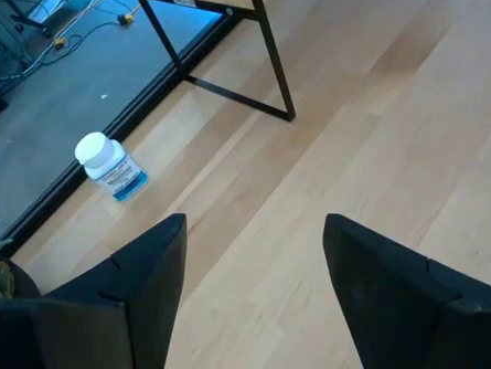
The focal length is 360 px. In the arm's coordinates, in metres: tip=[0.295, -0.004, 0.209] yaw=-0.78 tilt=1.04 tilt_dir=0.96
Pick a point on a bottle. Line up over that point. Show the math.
Bottle: at (114, 170)
Spot straight below the gripper: (316, 368)
Gap right in the image ≈ -0.191 m
Gap up in the image ≈ 0.204 m
Image right, in the arm's axes = (cos(yaw), sin(yaw)) = (cos(-0.78), sin(-0.78)) = (0.711, -0.703)
Image up, in the arm's axes = (-sin(yaw), cos(yaw)) = (0.703, 0.711)
Move = gap right × image right + gap up × image up = -0.191 × (0.711, -0.703) + 0.204 × (0.703, 0.711) = (0.008, 0.279) m
Target = tip + move = (0.295, -0.004) + (0.008, 0.279) = (0.303, 0.275) m
Distance to move = √(0.008² + 0.279²) = 0.279 m
Lined up before moving (within 0.02 m)? 0.279 ≥ 0.02, so no
